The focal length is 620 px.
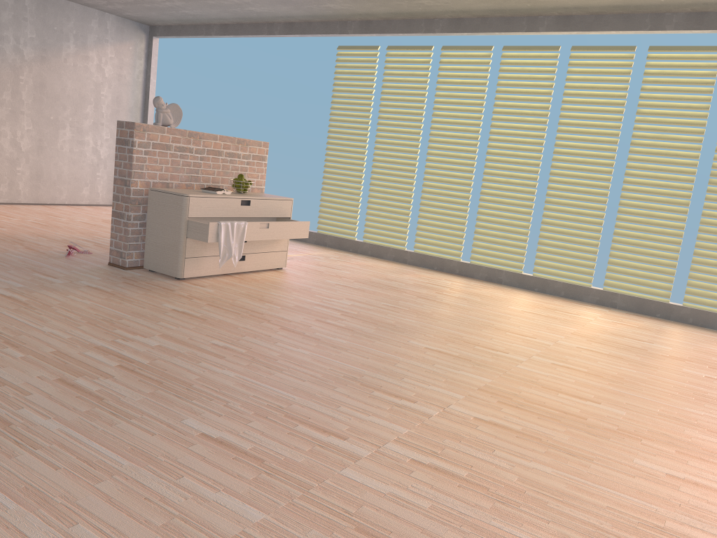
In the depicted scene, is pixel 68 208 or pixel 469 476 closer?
pixel 469 476

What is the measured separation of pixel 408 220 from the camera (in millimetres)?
6514

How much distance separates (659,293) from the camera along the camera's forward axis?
5254 mm

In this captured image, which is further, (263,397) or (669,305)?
(669,305)

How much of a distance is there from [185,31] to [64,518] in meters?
7.67

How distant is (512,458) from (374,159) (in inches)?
192

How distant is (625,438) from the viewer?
251 cm

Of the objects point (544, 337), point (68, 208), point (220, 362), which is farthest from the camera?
point (68, 208)

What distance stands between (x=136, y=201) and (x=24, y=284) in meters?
1.03

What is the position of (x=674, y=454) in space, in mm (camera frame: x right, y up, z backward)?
(1222, -718, -2400)

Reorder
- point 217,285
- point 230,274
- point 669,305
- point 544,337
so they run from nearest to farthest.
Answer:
point 544,337
point 217,285
point 230,274
point 669,305

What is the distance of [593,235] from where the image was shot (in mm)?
5521

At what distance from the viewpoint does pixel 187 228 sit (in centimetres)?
434

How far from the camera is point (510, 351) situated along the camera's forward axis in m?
3.60

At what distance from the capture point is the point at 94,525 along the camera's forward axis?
1.53m

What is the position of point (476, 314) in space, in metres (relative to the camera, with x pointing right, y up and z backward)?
(0.85, -0.33, -4.47)

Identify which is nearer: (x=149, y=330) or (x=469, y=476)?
(x=469, y=476)

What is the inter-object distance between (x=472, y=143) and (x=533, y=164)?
0.66 meters

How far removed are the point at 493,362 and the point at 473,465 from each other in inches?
50.8

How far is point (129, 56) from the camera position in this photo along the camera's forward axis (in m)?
8.28

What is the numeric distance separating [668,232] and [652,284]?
1.47ft

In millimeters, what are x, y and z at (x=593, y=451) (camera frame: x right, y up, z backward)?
(884, -687, -2338)

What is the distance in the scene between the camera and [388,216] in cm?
665
